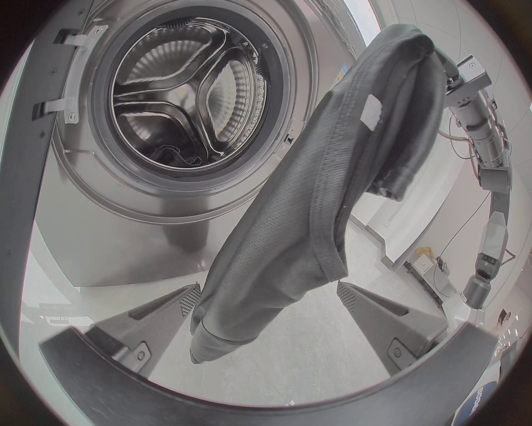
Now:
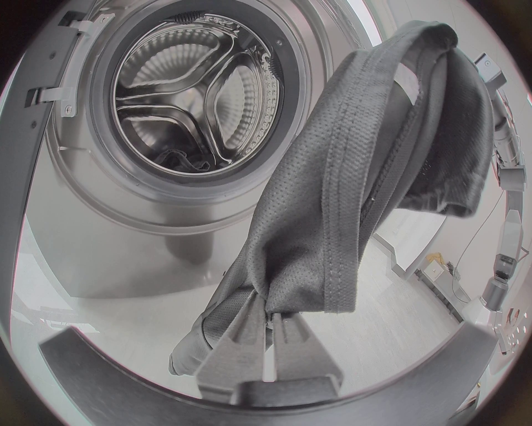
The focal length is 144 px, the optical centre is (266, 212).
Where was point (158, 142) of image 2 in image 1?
[152, 136]
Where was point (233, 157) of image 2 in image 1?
[225, 149]
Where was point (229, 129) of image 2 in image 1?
[221, 121]
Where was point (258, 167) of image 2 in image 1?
[246, 162]
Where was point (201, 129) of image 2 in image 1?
[193, 123]
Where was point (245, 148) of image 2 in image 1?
[236, 141]
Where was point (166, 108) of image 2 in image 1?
[159, 104]
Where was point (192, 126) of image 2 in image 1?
[185, 120]
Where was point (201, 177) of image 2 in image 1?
[194, 172]
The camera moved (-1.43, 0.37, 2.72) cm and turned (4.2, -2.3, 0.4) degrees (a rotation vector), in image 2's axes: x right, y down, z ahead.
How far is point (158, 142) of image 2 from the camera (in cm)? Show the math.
Match in image 1: (152, 136)
Lens distortion: too large to triangulate
Estimated depth ≈ 34.1 cm
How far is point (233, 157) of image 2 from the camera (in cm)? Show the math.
Match in image 1: (225, 149)
Lens distortion: small
Corrected for the turn = (225, 149) rotated by (-4.2, 2.3, -0.4) degrees = (232, 162)
Disparity in y = 162 - 157 = 5 px, too small to triangulate
Estimated depth ≈ 52.3 cm
